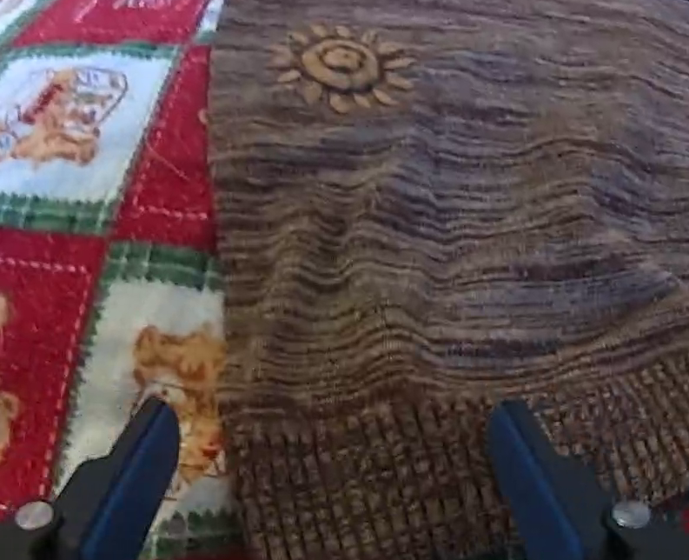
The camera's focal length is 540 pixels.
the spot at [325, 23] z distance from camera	20.5 centimeters.
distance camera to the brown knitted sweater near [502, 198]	16.7 centimeters.
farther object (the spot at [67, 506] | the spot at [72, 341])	The spot at [72, 341].
